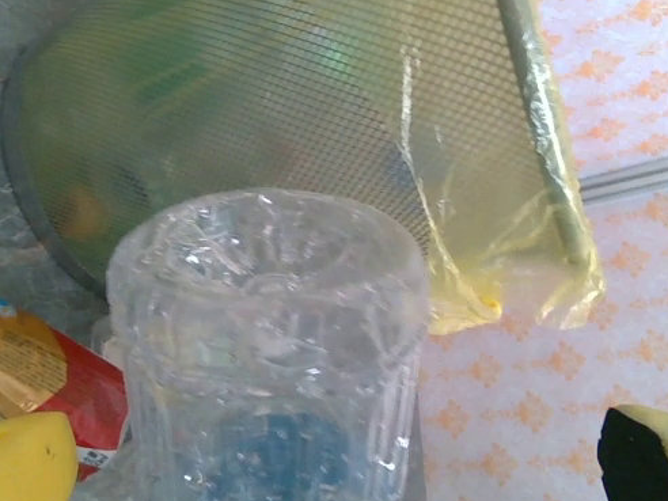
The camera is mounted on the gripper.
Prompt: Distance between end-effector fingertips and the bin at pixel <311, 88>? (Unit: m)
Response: 0.152 m

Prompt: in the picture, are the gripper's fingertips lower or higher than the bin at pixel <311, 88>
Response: lower

